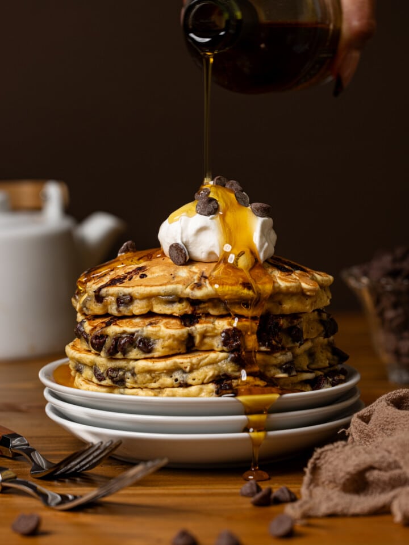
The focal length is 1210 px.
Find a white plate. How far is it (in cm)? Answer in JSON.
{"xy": [188, 401], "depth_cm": 67.9}
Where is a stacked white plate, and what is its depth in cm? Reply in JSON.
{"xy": [200, 423], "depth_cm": 67.9}
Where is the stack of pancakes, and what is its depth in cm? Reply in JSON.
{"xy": [202, 327], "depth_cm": 70.0}
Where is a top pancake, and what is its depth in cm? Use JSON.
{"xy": [197, 287], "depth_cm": 70.1}
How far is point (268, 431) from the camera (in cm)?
69.4
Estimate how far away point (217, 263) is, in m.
0.721
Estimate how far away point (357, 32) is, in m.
0.890
